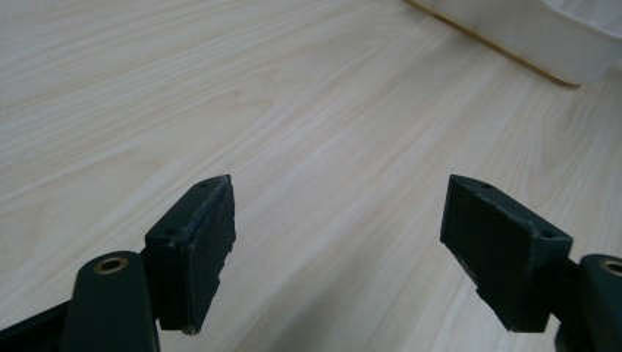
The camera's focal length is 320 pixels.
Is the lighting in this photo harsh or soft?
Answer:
Soft and rather dim
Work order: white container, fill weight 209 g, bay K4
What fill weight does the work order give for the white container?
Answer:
The work order gives a fill weight of 209 g.
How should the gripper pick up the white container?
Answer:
Move toward the top right until more of it is in view, then grip it gently by its rim or side.
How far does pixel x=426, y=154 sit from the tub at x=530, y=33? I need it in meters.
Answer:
0.173 metres.
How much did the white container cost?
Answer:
Can't tell from the photo
